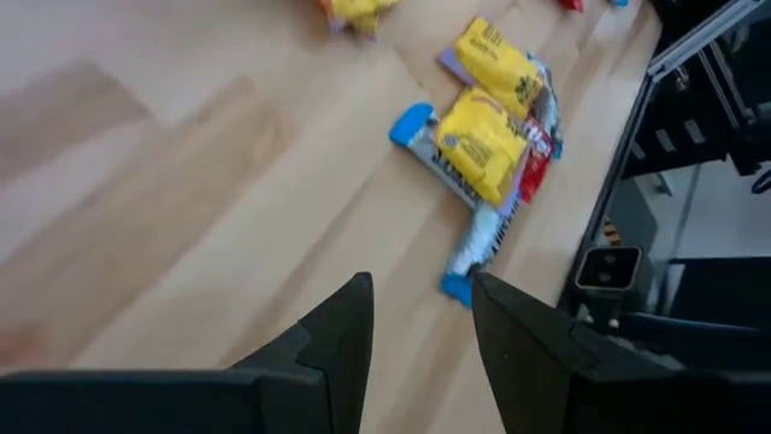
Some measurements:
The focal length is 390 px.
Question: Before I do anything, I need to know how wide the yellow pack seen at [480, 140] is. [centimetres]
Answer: 5.9 cm.

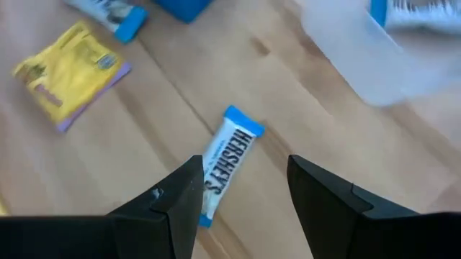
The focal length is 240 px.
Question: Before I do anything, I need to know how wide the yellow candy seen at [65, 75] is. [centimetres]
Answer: 6.8 cm.

